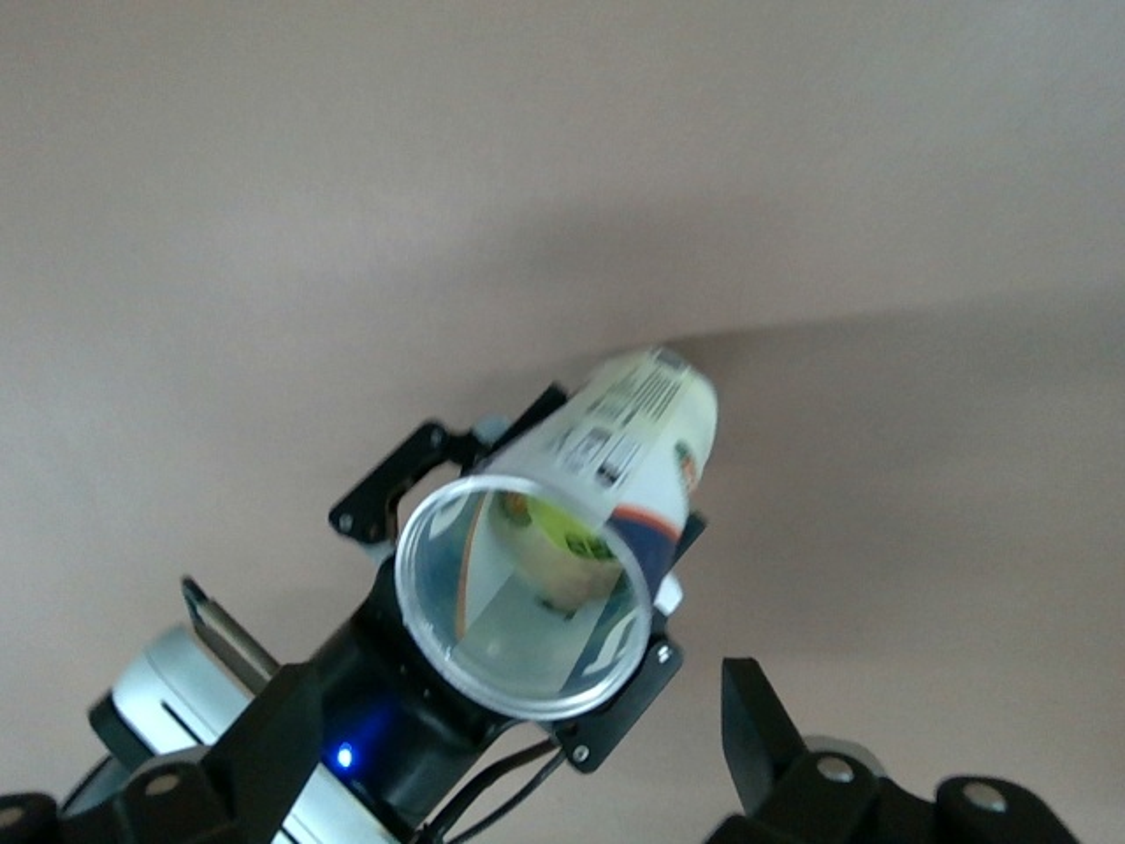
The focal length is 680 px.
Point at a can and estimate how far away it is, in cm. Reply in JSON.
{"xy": [533, 563], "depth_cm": 23.3}
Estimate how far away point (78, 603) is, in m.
0.64
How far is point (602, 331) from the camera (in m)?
0.37
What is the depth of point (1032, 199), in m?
0.29
